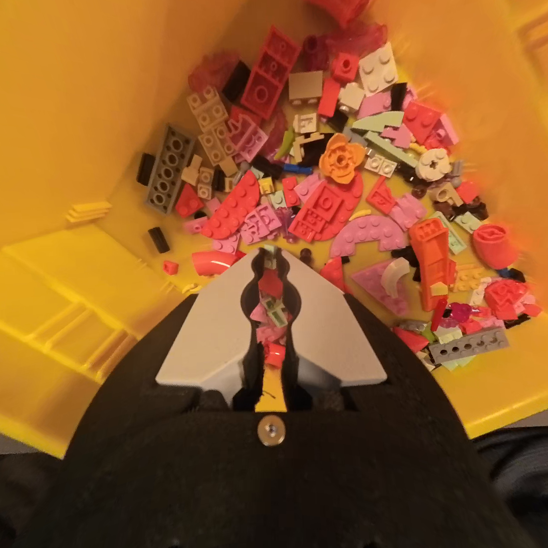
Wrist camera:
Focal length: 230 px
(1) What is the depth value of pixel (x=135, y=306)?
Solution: 13.5 cm
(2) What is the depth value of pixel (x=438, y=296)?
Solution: 15.9 cm
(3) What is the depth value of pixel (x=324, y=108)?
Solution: 11.4 cm
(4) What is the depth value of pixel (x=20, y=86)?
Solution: 6.4 cm
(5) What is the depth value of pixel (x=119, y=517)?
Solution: 3.9 cm
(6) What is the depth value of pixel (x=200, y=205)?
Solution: 13.8 cm
